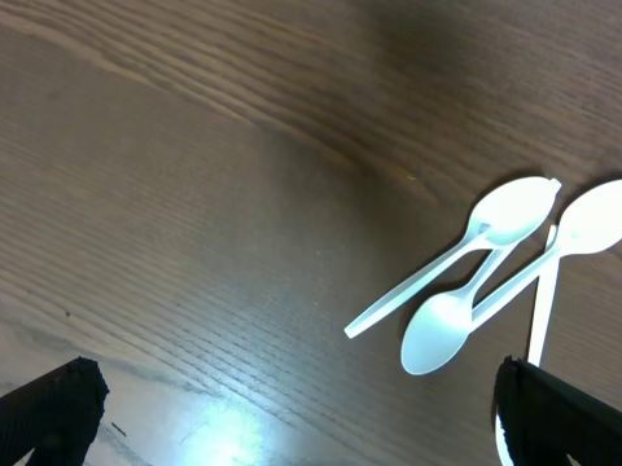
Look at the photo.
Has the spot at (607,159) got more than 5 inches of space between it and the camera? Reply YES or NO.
YES.
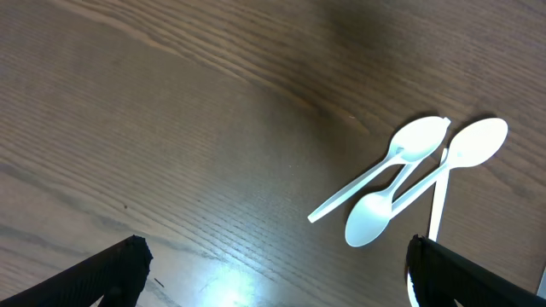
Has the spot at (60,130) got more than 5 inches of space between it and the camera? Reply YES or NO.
YES.
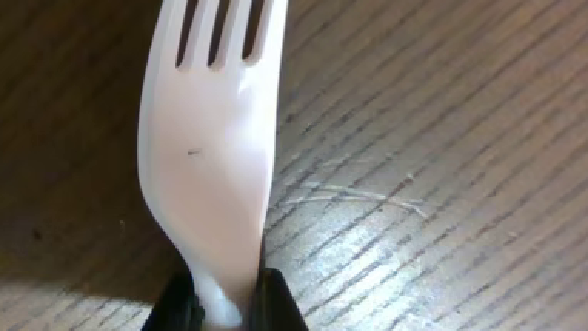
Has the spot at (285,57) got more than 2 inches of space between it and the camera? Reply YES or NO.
YES.
